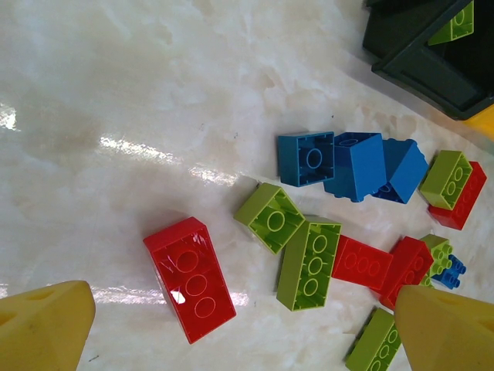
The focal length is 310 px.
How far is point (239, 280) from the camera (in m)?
0.211
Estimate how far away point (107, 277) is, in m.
0.166
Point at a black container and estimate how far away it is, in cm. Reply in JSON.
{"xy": [450, 75], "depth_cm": 21.6}
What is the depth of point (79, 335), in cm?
8.7
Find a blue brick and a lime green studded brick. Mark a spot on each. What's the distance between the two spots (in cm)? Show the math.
Blue brick: pixel (306, 154), depth ≈ 19.3 cm
Lime green studded brick: pixel (311, 249), depth ≈ 21.0 cm
Offset across the image ≈ 6.4 cm
Depth offset = 21.0 − 19.3 = 1.7 cm
Total distance = √(offset across the image² + depth offset²) = √(6.4² + 1.7²) = 6.6 cm
